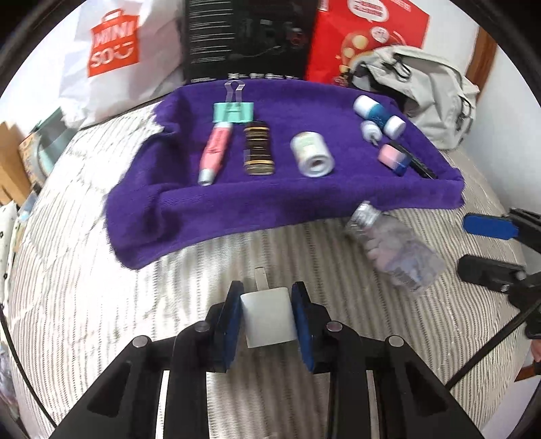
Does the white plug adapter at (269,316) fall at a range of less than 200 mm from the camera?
Yes

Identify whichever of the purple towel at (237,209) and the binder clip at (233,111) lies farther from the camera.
the binder clip

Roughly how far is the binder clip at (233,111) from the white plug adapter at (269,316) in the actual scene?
It comes to 212 mm.

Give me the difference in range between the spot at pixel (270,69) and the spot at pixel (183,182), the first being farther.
121 mm farther.

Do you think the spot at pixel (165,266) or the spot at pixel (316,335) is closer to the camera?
The spot at pixel (316,335) is closest.

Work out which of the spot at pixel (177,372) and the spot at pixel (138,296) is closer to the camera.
That's the spot at pixel (177,372).

